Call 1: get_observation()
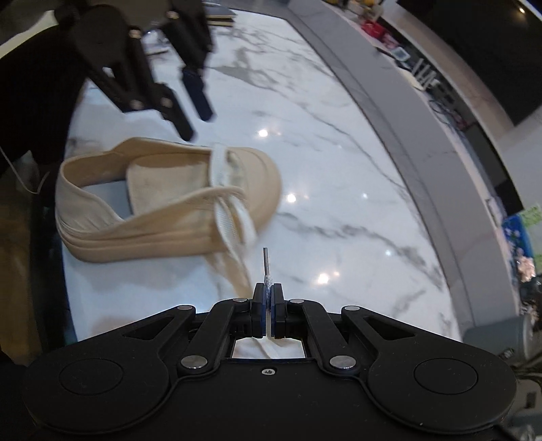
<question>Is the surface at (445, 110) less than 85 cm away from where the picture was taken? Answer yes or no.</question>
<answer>no</answer>
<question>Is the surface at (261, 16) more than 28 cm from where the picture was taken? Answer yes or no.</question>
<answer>yes</answer>
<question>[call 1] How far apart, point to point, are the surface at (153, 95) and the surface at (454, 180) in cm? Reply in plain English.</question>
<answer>They're about 145.6 cm apart.</answer>
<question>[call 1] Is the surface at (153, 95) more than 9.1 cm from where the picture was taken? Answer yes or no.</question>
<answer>yes</answer>
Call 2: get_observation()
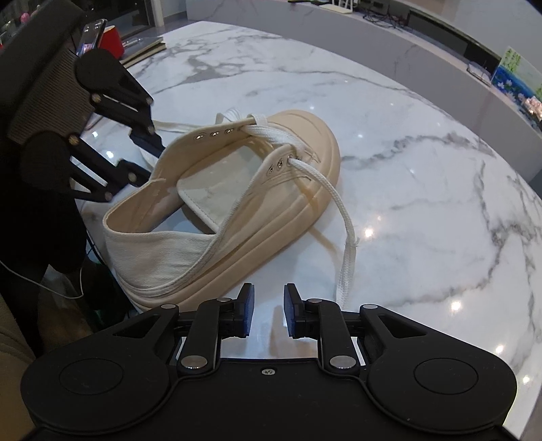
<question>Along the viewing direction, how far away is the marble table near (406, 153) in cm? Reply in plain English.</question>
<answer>Roughly 30.6 cm.</answer>
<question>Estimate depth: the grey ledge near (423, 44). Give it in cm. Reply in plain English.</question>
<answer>94.4 cm, roughly.</answer>
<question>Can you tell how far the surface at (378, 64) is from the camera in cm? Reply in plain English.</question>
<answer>Its depth is about 117.4 cm.</answer>
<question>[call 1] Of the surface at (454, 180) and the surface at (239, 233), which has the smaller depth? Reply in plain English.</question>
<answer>The surface at (239, 233) sits closer.</answer>
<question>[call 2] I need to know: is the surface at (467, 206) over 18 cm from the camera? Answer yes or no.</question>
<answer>yes</answer>
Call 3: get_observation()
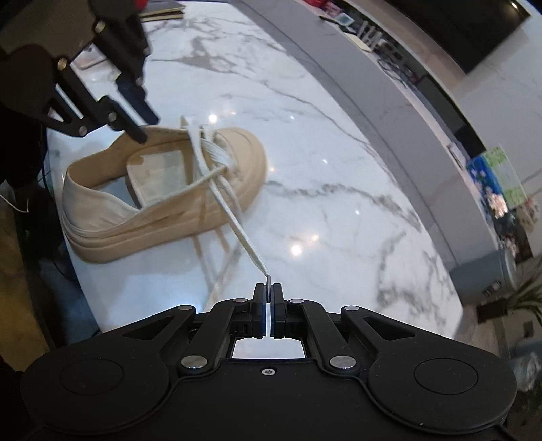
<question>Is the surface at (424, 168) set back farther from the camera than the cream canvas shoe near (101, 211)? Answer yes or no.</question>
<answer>yes</answer>
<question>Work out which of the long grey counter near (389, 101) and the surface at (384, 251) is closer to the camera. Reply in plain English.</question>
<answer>The surface at (384, 251).</answer>
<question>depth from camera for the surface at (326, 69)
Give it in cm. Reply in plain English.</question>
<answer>I'd estimate 146.1 cm.</answer>
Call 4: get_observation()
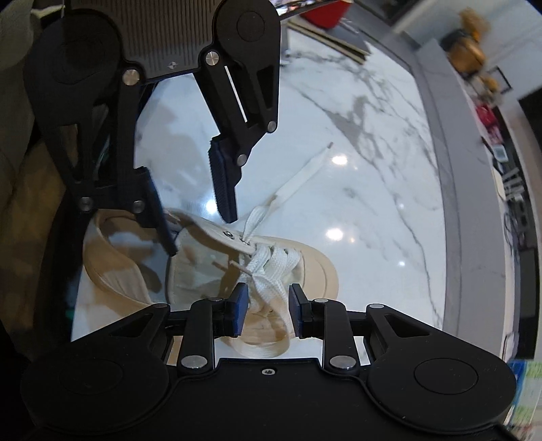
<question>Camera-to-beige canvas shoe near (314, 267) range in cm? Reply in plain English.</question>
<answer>23.3 cm or so.</answer>
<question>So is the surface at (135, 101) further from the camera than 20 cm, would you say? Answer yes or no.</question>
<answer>no</answer>
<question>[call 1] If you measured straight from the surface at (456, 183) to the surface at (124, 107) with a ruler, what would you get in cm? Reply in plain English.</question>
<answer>It comes to 147.8 cm.</answer>
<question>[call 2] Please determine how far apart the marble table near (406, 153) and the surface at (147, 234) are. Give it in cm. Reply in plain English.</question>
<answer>Around 33.1 cm.</answer>
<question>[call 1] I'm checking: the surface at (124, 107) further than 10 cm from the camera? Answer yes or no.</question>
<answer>yes</answer>
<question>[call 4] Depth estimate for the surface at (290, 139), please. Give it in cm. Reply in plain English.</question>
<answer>Roughly 33.7 cm from the viewpoint.</answer>
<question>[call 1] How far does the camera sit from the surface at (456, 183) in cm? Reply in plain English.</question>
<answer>Maybe 108.9 cm.</answer>
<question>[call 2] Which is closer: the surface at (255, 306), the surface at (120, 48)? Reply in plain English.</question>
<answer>That would be the surface at (255, 306).</answer>
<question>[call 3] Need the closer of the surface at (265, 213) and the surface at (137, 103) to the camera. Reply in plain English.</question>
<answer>The surface at (137, 103) sits closer.</answer>
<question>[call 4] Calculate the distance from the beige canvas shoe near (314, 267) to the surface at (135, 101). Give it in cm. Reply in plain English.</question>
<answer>I'd say 19.8 cm.</answer>
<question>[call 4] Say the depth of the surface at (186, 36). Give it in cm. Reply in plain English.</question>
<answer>I'd say 8.6 cm.</answer>
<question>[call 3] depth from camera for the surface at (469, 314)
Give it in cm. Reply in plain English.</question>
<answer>115.6 cm, roughly.</answer>
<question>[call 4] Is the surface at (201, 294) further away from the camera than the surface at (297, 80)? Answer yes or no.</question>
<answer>no</answer>
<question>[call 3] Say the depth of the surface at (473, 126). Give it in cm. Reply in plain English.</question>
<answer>Its depth is about 107.7 cm.</answer>
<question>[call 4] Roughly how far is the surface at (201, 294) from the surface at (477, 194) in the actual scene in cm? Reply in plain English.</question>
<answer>161.5 cm</answer>
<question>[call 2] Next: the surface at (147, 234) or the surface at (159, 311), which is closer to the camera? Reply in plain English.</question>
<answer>That would be the surface at (159, 311).</answer>
